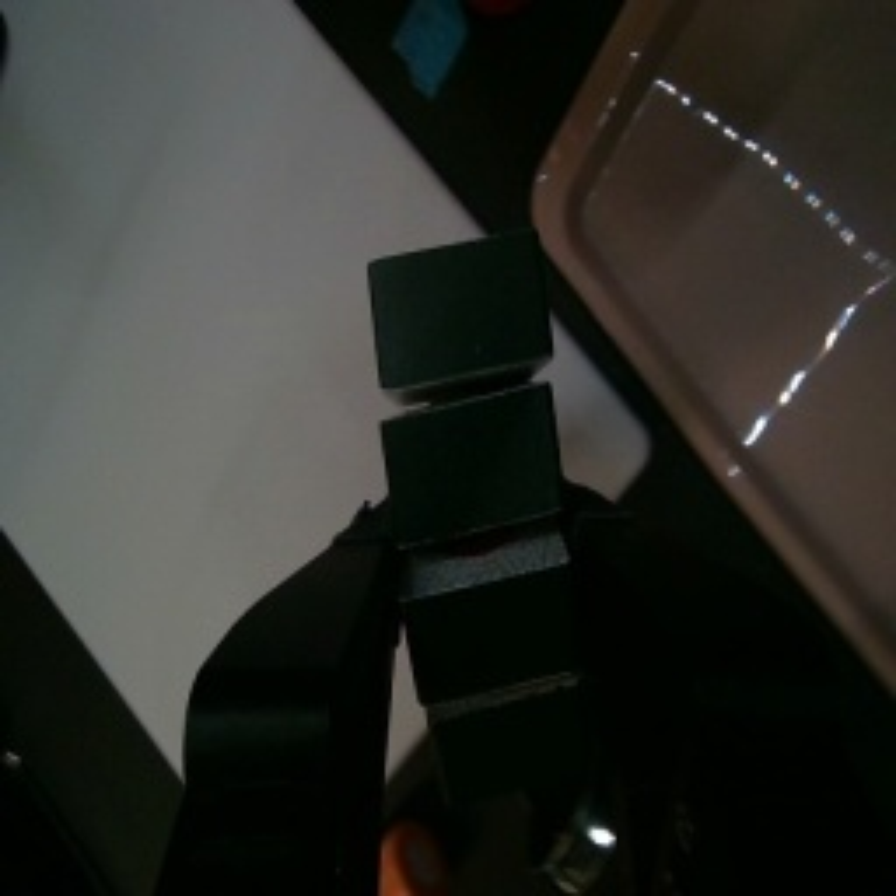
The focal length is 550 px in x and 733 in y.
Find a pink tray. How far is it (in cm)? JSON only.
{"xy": [750, 334], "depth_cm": 20.4}
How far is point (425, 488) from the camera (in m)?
0.10
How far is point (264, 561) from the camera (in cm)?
27.4
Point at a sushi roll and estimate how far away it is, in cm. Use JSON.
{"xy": [467, 418], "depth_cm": 10.0}
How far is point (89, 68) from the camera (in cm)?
27.8
